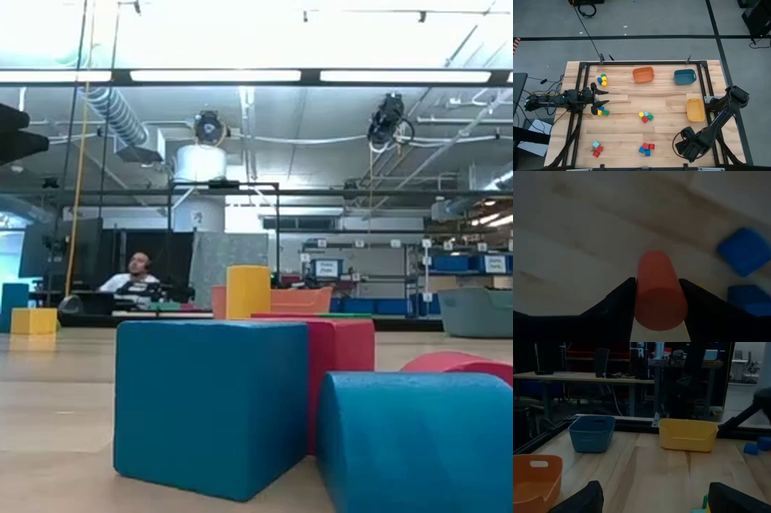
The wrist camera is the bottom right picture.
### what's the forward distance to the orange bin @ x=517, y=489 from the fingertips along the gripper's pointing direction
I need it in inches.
~11.1 in.

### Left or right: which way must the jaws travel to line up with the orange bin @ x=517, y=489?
Left.

